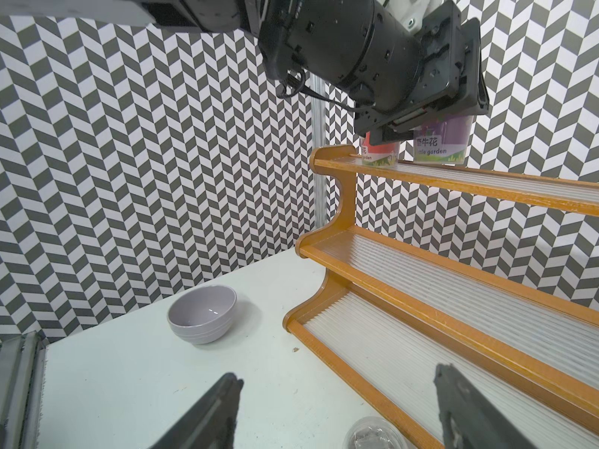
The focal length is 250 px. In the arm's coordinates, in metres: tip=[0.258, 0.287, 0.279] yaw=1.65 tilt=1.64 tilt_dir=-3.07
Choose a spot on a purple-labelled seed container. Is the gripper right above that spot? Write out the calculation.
Purple-labelled seed container: at (441, 142)
Spot straight below the gripper: below the picture
Gap right in the picture ≈ 0.115 m
Gap up in the picture ≈ 0.189 m
Picture right, in the arm's axes = (cos(yaw), sin(yaw)) = (cos(1.65), sin(1.65)) = (-0.079, 0.997)
Picture up, in the arm's axes = (-sin(yaw), cos(yaw)) = (-0.997, -0.079)
Move = gap right × picture right + gap up × picture up = 0.115 × (-0.079, 0.997) + 0.189 × (-0.997, -0.079) = (-0.198, 0.100) m
New position = tip + move = (0.258, 0.287) + (-0.198, 0.100) = (0.060, 0.387) m
Distance to move = √((-0.198)² + 0.100²) = 0.222 m
Lined up (within 0.02 m)? 0.222 ≥ 0.02, so no
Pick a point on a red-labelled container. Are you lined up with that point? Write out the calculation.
Red-labelled container: at (379, 154)
Spot straight below the gripper: below the picture
Gap right in the picture ≈ 0.075 m
Gap up in the picture ≈ 0.265 m
Picture right, in the arm's axes = (cos(yaw), sin(yaw)) = (cos(1.65), sin(1.65)) = (-0.079, 0.997)
Picture up, in the arm's axes = (-sin(yaw), cos(yaw)) = (-0.997, -0.079)
Move = gap right × picture right + gap up × picture up = 0.075 × (-0.079, 0.997) + 0.265 × (-0.997, -0.079) = (-0.270, 0.054) m
New position = tip + move = (0.258, 0.287) + (-0.270, 0.054) = (-0.012, 0.341) m
Distance to move = √((-0.270)² + 0.054²) = 0.275 m
Lined up (within 0.02 m)? 0.275 ≥ 0.02, so no
